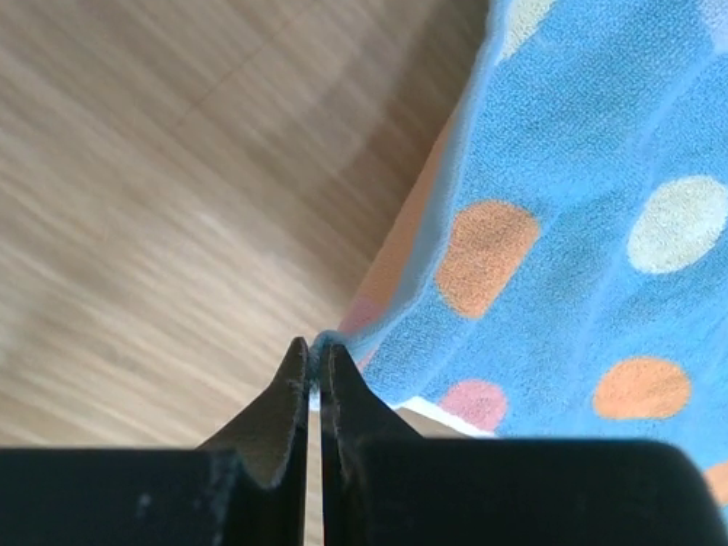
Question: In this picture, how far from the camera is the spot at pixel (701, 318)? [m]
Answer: Around 0.259 meters.

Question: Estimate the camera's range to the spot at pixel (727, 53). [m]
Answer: Looks like 0.195 meters.

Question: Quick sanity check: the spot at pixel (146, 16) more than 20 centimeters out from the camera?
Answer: No.

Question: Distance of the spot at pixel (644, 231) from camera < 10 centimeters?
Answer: No.

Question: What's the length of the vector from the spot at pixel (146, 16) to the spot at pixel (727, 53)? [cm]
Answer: They're about 18.4 centimeters apart.

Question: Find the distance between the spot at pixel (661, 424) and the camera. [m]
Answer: I'd estimate 0.298 meters.

